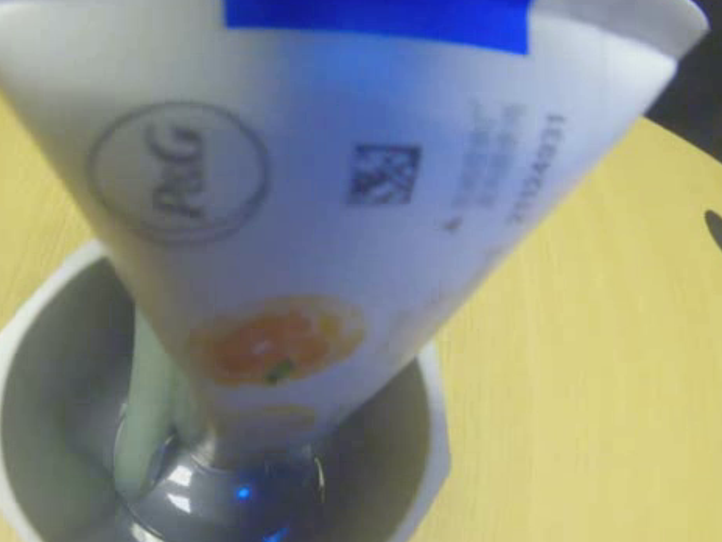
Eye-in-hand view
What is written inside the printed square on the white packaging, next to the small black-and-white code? It's a circle, reading P&G
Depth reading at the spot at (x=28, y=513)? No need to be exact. 5 centimetres, roughly.
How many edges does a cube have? 12 edges
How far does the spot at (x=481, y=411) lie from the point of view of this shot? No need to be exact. Approximately 19 centimetres.
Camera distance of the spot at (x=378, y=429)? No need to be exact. 9 centimetres or so.
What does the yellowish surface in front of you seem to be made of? It looks like light wood or a wood-effect laminate.
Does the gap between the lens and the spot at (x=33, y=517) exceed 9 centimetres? no
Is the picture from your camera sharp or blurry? Somewhat blurry
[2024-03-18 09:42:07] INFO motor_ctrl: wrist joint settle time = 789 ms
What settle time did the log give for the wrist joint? 789 ms
